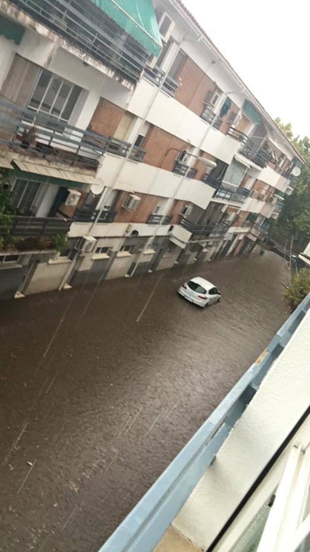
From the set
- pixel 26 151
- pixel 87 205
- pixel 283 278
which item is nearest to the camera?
pixel 26 151

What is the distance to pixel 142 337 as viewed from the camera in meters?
17.4

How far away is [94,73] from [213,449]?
13.1 m

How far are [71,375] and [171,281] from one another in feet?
42.8

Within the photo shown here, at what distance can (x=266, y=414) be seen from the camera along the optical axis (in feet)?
7.07

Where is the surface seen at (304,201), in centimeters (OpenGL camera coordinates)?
(1736, 866, -4944)

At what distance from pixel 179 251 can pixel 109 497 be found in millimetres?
18945

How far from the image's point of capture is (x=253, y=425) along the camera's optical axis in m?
2.20

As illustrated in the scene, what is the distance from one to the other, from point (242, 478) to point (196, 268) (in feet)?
93.8

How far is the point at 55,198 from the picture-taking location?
15.0 metres

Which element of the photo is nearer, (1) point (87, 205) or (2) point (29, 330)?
(2) point (29, 330)

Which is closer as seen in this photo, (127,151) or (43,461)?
(43,461)

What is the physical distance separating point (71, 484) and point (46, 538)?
1414mm

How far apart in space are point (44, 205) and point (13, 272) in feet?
8.47

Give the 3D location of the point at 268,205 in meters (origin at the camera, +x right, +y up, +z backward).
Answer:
(10.81, 6.71, -40.66)

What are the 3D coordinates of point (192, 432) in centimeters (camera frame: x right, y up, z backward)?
(118, -488, -1326)

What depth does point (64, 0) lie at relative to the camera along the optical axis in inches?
411

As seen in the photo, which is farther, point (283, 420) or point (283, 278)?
point (283, 278)

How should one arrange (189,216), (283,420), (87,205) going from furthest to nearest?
(189,216) → (87,205) → (283,420)

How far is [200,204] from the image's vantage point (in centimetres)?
2481

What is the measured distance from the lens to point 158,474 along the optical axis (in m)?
11.0

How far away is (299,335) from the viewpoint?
6.70 ft

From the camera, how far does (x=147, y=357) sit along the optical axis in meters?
16.1
